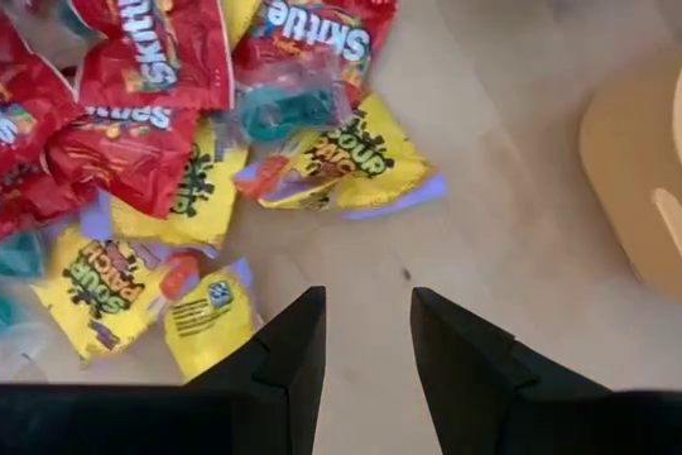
Between the yellow packet at x=211, y=317 and the red candy packet at x=298, y=27, which sits closer to the tool tip? -> Should be the yellow packet.
I need to center on the yellow bin at x=657, y=128. Shift left or right? -> Right, as far as I can tell.
How much reach is still needed along the approach axis to get level with the yellow bin at x=657, y=128, in centimeters? Roughly is fine. -> 5 centimeters along the approach axis.
Would the jaws have to travel up or down in the wrist-cam image to be aimed directly at the yellow bin at x=657, y=128? -> It has to go up to point at the yellow bin at x=657, y=128.
